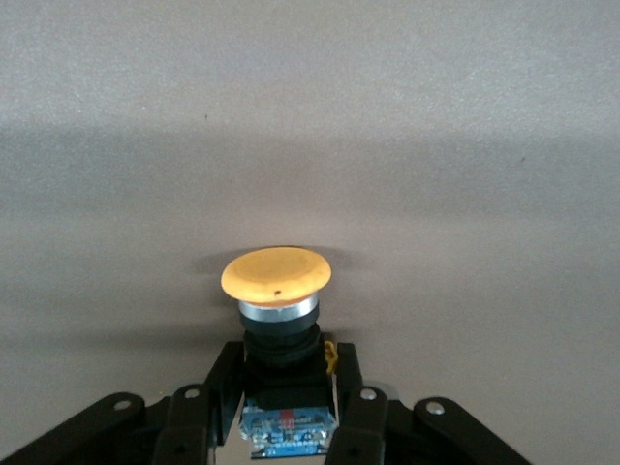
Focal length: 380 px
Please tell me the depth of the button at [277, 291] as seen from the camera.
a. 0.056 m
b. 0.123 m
b
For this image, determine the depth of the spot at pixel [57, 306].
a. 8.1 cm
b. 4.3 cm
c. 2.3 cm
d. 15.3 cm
d
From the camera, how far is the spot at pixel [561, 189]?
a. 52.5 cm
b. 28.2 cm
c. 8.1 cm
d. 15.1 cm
d
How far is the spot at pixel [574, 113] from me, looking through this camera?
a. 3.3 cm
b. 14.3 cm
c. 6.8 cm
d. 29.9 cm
b
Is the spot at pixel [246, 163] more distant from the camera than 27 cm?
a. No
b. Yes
a
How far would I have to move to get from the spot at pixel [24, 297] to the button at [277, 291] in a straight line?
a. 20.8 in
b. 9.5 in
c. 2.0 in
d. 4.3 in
d
